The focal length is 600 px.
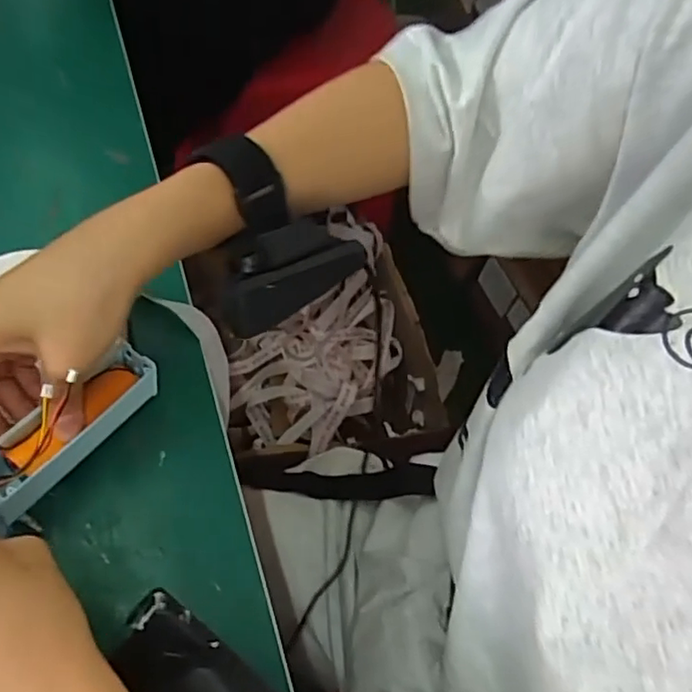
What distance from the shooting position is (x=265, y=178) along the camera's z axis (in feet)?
0.91

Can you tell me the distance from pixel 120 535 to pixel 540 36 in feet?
0.98

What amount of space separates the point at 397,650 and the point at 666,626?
209 millimetres

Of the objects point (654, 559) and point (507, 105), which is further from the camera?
point (507, 105)

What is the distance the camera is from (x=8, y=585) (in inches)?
6.29

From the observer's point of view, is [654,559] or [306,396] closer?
[654,559]

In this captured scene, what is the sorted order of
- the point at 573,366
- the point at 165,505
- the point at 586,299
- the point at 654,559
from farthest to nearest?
the point at 165,505 > the point at 586,299 > the point at 573,366 > the point at 654,559

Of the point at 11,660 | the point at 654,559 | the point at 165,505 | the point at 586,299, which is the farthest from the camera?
the point at 165,505

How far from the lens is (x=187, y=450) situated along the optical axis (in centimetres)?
31.3

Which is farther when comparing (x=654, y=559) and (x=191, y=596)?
(x=191, y=596)

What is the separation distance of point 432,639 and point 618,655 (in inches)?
7.49

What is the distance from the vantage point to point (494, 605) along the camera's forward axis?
0.899 feet

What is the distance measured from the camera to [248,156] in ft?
0.90

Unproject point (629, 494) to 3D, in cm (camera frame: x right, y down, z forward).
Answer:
(8.8, 4.8, 21.3)

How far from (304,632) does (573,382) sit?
34.8cm

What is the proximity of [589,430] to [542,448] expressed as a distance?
1.8 centimetres

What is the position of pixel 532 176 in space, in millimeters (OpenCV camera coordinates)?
(83, -79, 302)

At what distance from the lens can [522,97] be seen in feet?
0.94

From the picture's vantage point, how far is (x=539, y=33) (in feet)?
0.93

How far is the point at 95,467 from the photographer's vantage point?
0.29 metres

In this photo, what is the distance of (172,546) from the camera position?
0.28m

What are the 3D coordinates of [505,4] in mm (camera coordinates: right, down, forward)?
(71, -160, 303)

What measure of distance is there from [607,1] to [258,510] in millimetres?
438
